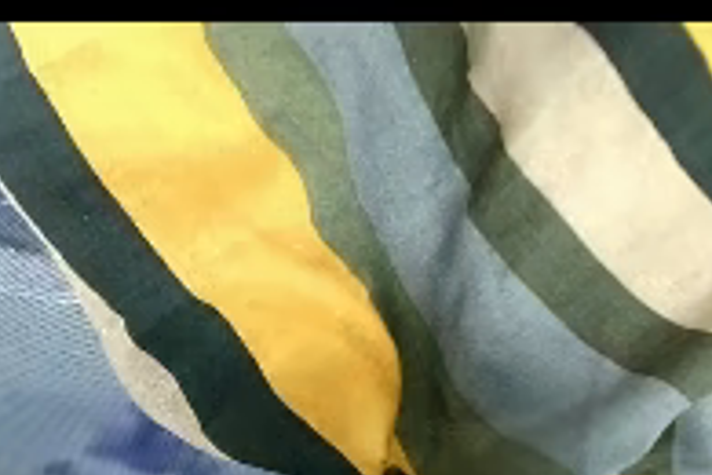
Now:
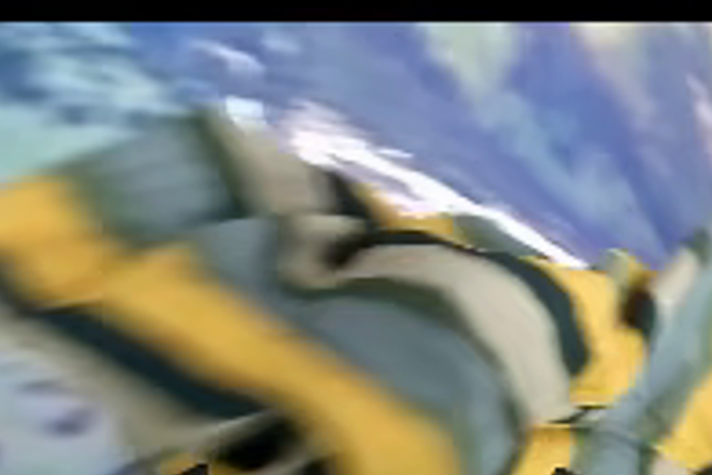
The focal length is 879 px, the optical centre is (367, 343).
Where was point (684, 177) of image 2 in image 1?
out of view
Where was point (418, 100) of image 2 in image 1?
out of view
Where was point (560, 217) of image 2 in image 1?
out of view
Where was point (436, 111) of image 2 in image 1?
out of view
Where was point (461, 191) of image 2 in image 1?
out of view
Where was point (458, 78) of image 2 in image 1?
out of view
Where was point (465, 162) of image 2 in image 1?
out of view
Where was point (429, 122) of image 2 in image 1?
out of view
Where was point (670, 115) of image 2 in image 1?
out of view
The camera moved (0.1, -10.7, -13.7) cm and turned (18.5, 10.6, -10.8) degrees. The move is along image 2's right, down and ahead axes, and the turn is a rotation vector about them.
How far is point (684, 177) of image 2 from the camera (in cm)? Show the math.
Same point in image 1: out of view, so can't triangulate
Estimated depth ≈ 36.8 cm
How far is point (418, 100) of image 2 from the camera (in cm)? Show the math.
Same point in image 1: out of view, so can't triangulate
Estimated depth ≈ 31.0 cm
